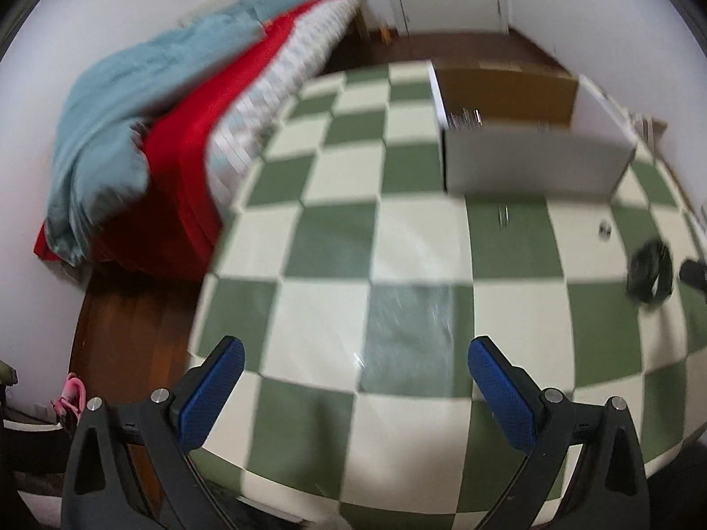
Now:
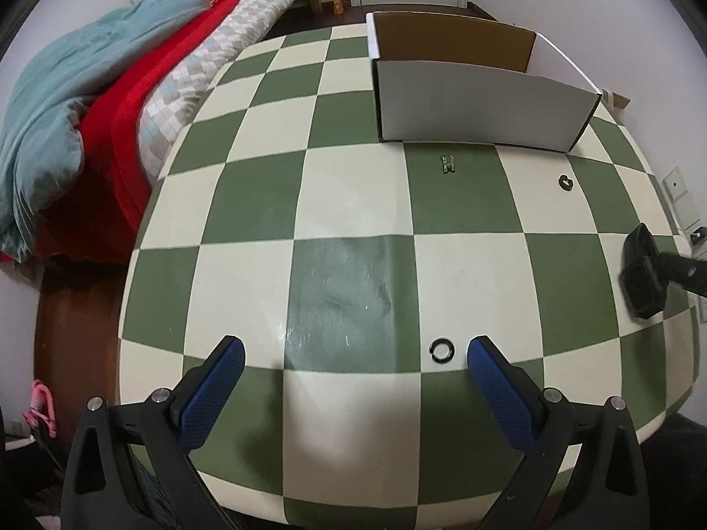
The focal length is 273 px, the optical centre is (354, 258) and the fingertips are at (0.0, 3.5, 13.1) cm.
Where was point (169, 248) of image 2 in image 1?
[248, 277]
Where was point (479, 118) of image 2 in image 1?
[531, 174]
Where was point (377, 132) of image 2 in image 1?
[442, 185]
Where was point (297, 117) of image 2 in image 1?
[366, 164]
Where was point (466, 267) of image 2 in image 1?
[514, 310]
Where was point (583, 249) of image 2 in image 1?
[616, 293]
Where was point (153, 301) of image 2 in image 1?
[230, 324]
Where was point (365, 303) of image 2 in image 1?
[430, 340]
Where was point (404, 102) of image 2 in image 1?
[468, 162]
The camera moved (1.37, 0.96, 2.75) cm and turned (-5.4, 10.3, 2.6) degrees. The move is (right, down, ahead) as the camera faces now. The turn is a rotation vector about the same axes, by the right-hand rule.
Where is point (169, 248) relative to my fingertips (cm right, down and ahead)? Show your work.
In image 1: (248, 277)
Lens distortion: too large to triangulate
Depth ~ 17.6 cm
Right of the camera ~ -14.4 cm
Down from the camera ~ -0.7 cm
From the fingertips = (right, down, depth) - fingertips = (-14.4, -0.7, 17.6) - (0.0, 3.5, 13.1) = (-14.4, -4.2, 4.5) cm
Between the fingers? no
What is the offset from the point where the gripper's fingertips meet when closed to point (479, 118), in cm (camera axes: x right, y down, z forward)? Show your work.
In image 1: (531, 174)
Lens distortion: too large to triangulate
Depth ~ 16.0 cm
Right of the camera ~ 8.8 cm
Down from the camera ~ -9.9 cm
From the fingertips = (right, down, depth) - fingertips = (8.8, -9.9, 16.0) - (0.0, 3.5, 13.1) = (8.8, -13.4, 2.9) cm
Between the fingers? no
